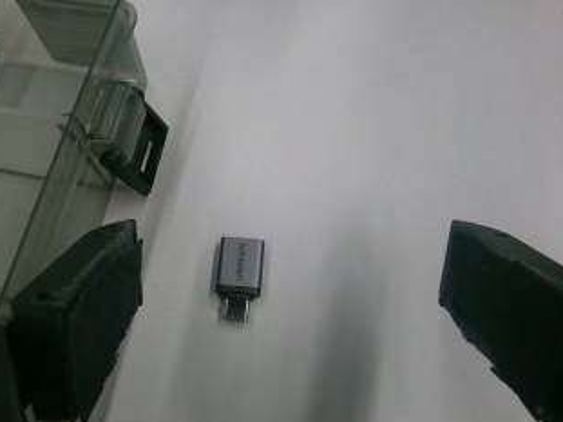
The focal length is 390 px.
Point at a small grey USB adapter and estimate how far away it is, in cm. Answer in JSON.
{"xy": [241, 250], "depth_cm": 12.8}
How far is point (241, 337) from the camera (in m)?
0.127
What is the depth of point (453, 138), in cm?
15.4
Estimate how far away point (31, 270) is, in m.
0.095
